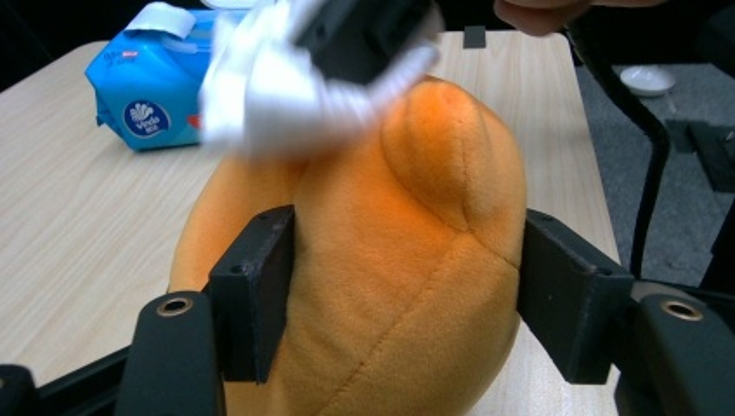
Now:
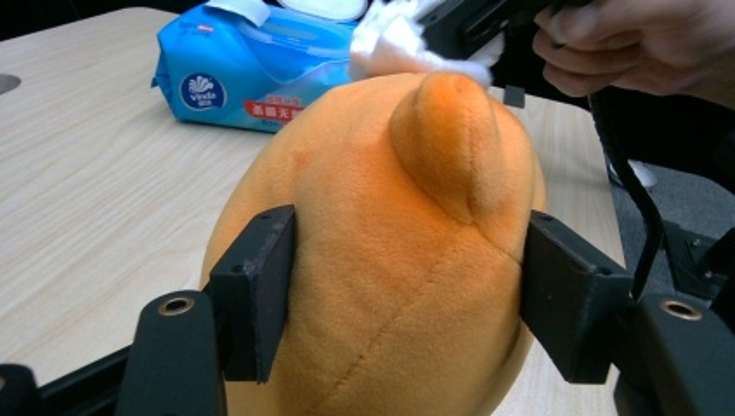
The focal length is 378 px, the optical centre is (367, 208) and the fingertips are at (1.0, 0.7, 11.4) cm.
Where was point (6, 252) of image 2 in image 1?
out of view
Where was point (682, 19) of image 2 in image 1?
out of view
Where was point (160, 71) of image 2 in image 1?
[100, 109]
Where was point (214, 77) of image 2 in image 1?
[150, 101]
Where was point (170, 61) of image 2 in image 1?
[105, 96]
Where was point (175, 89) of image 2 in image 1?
[120, 122]
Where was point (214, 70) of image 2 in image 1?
[148, 94]
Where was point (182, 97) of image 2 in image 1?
[129, 129]
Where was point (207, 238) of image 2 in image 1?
[172, 264]
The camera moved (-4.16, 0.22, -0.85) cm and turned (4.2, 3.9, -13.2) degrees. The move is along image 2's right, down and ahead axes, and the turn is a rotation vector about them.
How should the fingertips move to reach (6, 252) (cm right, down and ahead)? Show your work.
Same point in image 1: out of view, so can't triangulate
Estimated depth ≈ 19.8 cm
Right of the camera ≈ -19.1 cm
Down from the camera ≈ 2.3 cm
From the fingertips = (right, down, depth) - fingertips = (-19.1, 2.3, 19.8) - (1.0, 0.7, 11.4) = (-20.1, 1.6, 8.4) cm
Is that point where the fingertips would close? no
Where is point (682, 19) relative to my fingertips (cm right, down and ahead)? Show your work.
Same point in image 1: out of view, so can't triangulate
Estimated depth ≈ 16.4 cm
Right of the camera ≈ 13.8 cm
Down from the camera ≈ -8.3 cm
From the fingertips = (right, down, depth) - fingertips = (13.8, -8.3, 16.4) - (1.0, 0.7, 11.4) = (12.8, -9.0, 5.0) cm
Is that point where the fingertips would close? no
